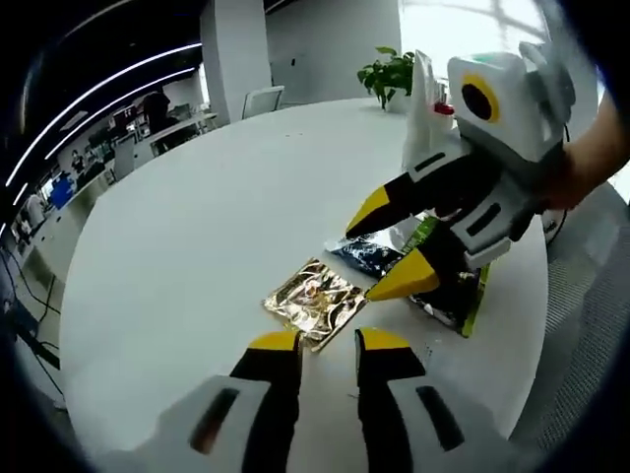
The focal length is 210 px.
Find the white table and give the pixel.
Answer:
[197, 236]

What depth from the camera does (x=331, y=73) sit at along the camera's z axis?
220.3 centimetres

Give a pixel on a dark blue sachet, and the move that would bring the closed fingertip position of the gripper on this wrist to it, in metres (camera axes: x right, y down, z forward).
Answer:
[369, 256], offset (0.049, -0.031, 0.064)

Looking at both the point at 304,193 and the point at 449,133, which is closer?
the point at 449,133

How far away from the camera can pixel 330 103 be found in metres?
1.036

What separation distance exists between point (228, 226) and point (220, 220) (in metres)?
0.022

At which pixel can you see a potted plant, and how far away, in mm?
(389, 77), 669 mm

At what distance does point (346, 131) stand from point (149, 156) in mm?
2040

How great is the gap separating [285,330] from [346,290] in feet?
0.196

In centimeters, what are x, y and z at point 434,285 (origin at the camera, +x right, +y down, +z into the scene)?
(6.6, 2.9, 10.4)

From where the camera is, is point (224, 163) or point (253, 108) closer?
point (224, 163)

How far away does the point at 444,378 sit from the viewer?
101 mm

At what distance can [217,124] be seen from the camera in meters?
2.456

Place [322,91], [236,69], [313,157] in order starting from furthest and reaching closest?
[322,91] → [236,69] → [313,157]

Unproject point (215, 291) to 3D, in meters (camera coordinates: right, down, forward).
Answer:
(-0.098, 0.052, 0.174)

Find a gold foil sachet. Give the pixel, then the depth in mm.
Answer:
(314,301), 163 mm

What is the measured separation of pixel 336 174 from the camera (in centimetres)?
32.0

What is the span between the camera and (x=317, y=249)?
204mm

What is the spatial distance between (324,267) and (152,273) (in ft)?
0.689

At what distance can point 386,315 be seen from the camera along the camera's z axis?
5.79 inches

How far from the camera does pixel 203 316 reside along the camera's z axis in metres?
0.153
